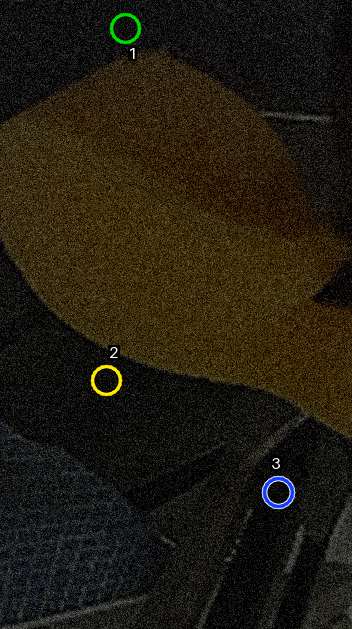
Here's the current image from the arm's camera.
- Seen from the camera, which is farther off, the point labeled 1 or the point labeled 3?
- the point labeled 1
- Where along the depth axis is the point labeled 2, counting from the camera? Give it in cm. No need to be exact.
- ~33 cm
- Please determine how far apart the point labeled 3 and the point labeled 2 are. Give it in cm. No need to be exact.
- ~19 cm
